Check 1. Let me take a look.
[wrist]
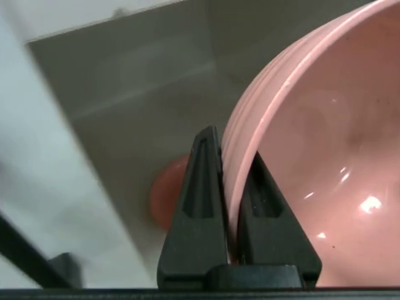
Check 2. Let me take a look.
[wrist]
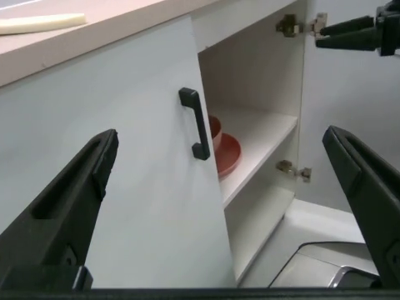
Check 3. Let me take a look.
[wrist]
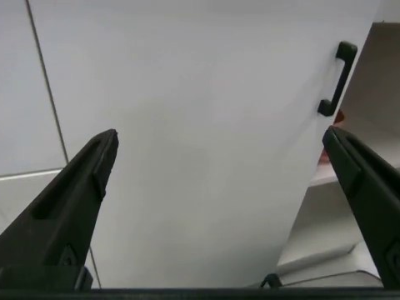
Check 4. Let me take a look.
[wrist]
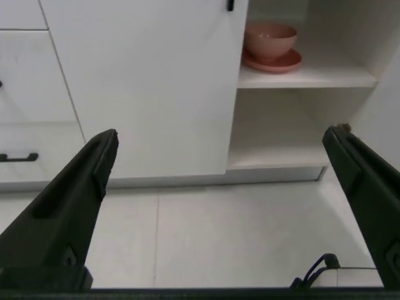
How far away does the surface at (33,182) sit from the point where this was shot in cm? 84.5
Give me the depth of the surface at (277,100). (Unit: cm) 106.5
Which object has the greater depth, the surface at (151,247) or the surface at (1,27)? surface at (151,247)
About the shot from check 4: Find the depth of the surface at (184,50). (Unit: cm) 58.2
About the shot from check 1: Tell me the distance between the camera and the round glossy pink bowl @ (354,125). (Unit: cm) 16.1
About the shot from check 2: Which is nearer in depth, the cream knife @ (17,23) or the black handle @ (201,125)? cream knife
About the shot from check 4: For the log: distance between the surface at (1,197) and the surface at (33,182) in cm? 12.5
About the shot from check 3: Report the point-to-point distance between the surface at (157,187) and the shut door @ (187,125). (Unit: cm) 9.7
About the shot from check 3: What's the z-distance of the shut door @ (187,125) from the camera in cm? 32.5
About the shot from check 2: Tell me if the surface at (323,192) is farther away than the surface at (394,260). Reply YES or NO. YES
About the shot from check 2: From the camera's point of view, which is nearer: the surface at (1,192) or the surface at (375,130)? surface at (1,192)
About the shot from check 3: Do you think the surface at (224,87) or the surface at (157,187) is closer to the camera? surface at (224,87)
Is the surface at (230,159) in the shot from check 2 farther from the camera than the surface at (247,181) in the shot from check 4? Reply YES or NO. NO
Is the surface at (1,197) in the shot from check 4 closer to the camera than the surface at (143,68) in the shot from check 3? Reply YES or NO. NO
